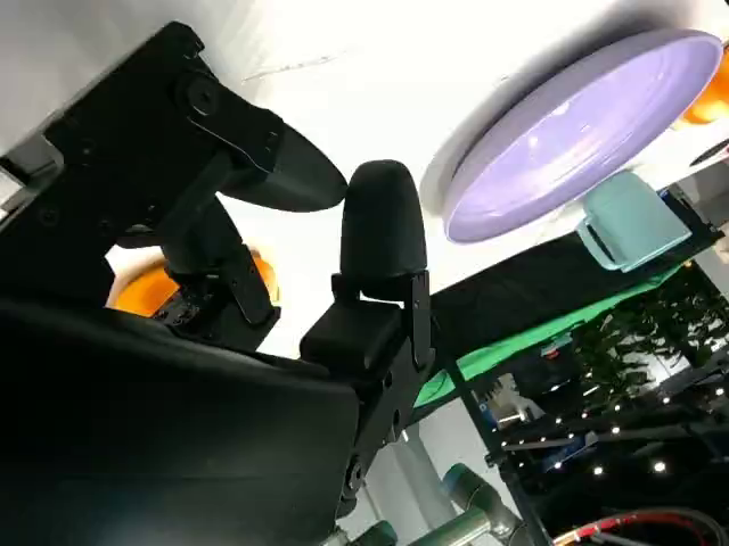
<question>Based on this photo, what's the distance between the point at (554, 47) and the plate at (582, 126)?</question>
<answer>118 millimeters</answer>
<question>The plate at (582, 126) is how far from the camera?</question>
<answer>320 millimeters</answer>
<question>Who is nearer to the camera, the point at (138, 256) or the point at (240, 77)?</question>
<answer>The point at (240, 77)</answer>
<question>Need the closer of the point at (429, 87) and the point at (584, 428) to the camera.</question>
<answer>The point at (429, 87)</answer>
